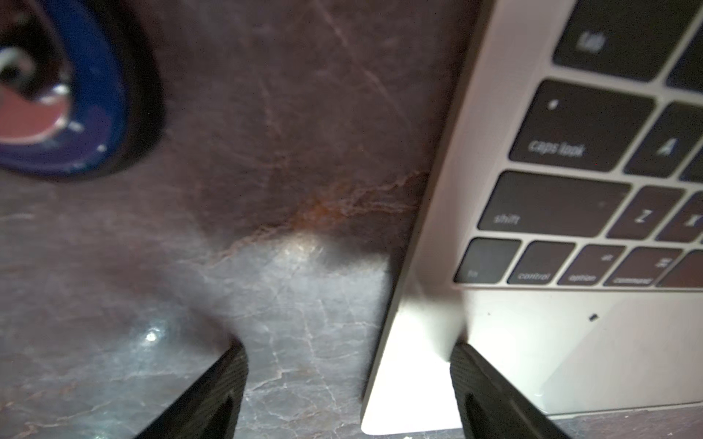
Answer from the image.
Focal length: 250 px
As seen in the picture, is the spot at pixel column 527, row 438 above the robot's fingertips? no
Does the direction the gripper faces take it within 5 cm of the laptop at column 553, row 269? no
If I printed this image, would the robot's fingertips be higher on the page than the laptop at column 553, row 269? no
